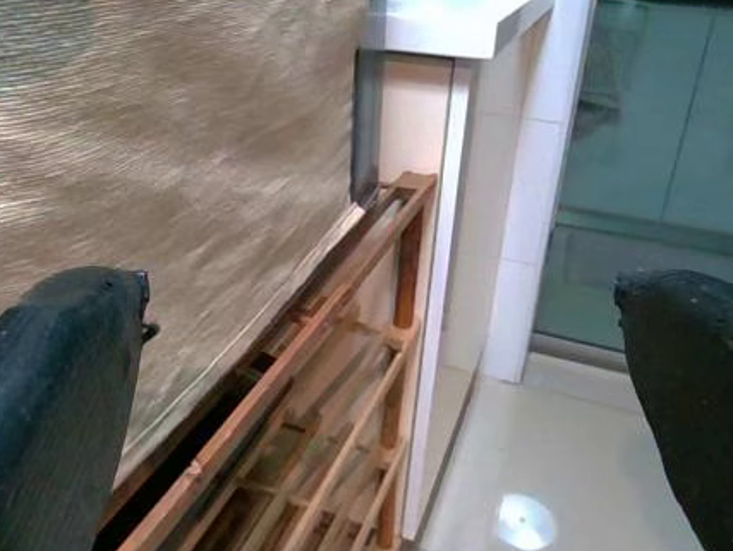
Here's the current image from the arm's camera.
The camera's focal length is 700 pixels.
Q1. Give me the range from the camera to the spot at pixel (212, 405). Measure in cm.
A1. about 39.3 centimetres

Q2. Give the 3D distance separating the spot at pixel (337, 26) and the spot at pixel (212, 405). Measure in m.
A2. about 0.244 metres

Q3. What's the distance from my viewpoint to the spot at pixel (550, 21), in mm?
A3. about 984 millimetres

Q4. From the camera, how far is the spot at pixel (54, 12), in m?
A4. about 0.216 metres

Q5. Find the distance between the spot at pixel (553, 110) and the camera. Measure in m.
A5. about 1.037 metres

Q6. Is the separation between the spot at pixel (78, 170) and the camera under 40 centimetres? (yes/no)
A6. yes

